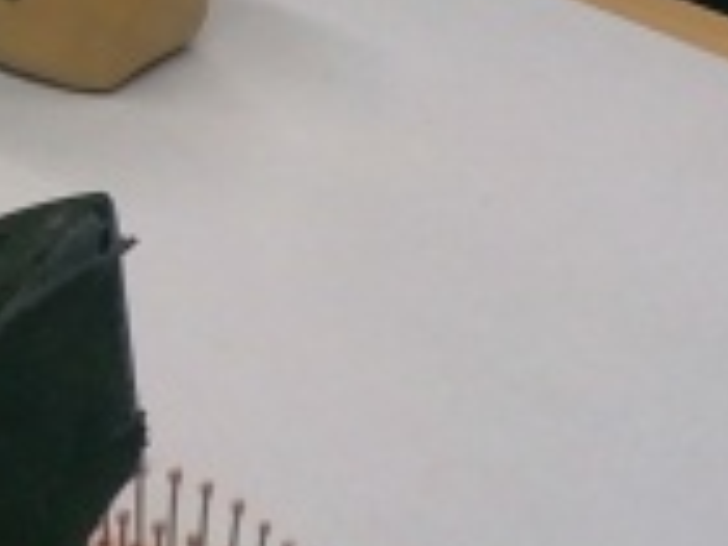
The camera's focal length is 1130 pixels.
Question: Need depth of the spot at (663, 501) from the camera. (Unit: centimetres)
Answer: 23.1 centimetres.

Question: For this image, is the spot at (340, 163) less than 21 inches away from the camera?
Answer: Yes.

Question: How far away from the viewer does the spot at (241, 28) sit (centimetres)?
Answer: 37.2 centimetres.

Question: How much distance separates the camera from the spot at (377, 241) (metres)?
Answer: 0.289 metres.

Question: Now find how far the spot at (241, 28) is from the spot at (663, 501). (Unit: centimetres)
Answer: 21.4 centimetres.

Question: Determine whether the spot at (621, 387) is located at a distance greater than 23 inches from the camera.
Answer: No.

